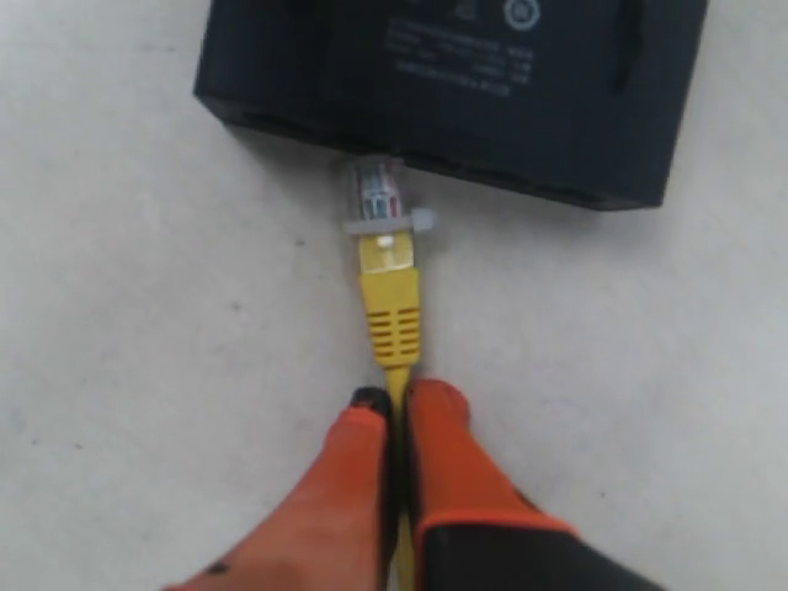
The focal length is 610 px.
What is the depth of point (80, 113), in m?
0.120
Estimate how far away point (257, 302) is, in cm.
12.5
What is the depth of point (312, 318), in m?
0.126
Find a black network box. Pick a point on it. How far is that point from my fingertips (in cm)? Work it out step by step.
Where the fingertips would meet: at (400, 440), depth ≈ 12.0 cm
Black network box: at (550, 99), depth ≈ 10.5 cm
Ahead = object depth − fingertip depth = 10.5 − 12.0 = -1.5 cm
Right of the fingertips ≈ 2.6 cm
Down from the fingertips ≈ -6.3 cm
Straight-line distance = √(ahead² + right² + down²) = √((-1.5)² + 2.6² + (-6.3)²) = 7.0 cm
